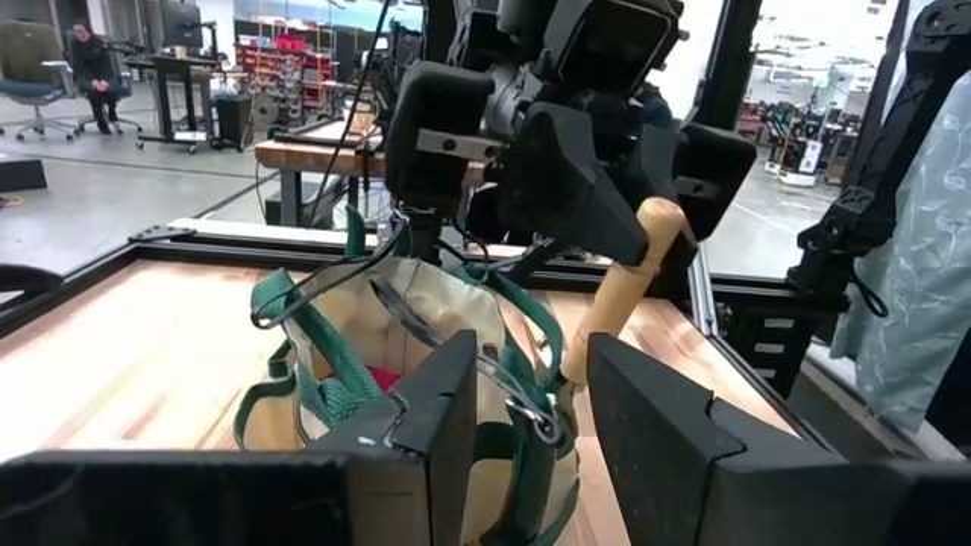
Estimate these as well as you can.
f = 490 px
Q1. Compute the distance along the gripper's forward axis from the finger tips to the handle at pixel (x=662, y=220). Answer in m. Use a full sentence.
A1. Counting only the direction the gripper points, the handle at pixel (x=662, y=220) is ahead of the jaw tips by 0.080 m.

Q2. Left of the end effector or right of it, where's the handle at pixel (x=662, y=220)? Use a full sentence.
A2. To reach the handle at pixel (x=662, y=220), the hand has to go right.

